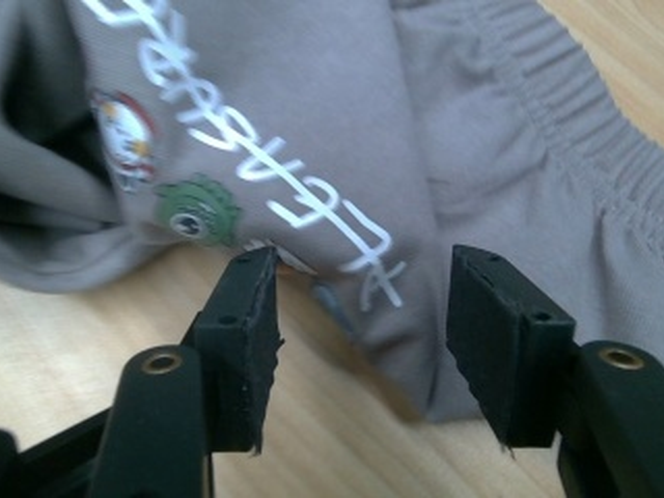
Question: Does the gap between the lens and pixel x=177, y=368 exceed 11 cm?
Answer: No

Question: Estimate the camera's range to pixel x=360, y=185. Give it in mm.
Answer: 163 mm

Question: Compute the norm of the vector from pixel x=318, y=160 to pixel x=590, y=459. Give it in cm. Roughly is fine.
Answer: 12 cm

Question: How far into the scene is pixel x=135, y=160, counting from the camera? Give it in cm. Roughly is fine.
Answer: 13 cm

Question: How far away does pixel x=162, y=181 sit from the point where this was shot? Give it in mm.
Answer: 135 mm

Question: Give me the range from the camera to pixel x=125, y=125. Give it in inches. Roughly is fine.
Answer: 5 in

